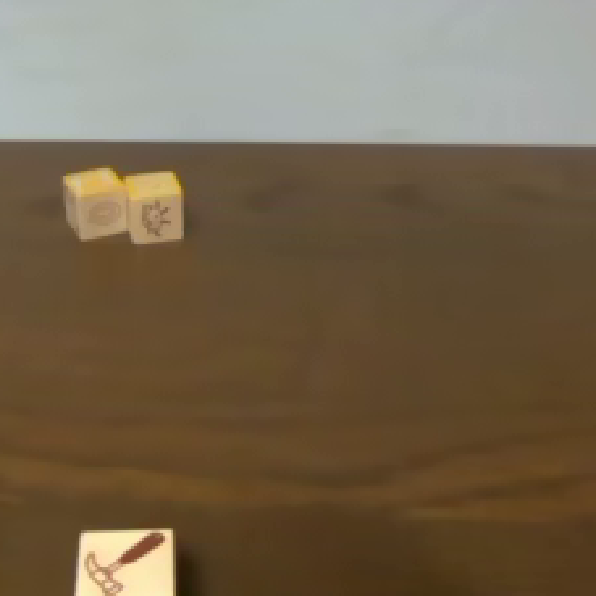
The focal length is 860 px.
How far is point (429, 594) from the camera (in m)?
0.28
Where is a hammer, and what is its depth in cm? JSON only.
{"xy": [101, 573], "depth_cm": 25.8}
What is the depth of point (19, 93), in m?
0.60
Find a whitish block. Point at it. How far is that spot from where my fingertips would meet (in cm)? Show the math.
Where the fingertips would meet: pixel (182, 569), depth ≈ 9.5 cm
Whitish block: pixel (95, 195), depth ≈ 48.0 cm
Ahead = object depth - fingertip depth = 48.0 - 9.5 = 38.5 cm
Right of the fingertips ≈ -4.9 cm
Down from the fingertips ≈ -6.9 cm
Distance = sqrt(ahead^2 + right^2 + down^2) = sqrt(38.5^2 + (-4.9)^2 + (-6.9)^2) = 39.4 cm
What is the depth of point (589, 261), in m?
0.46
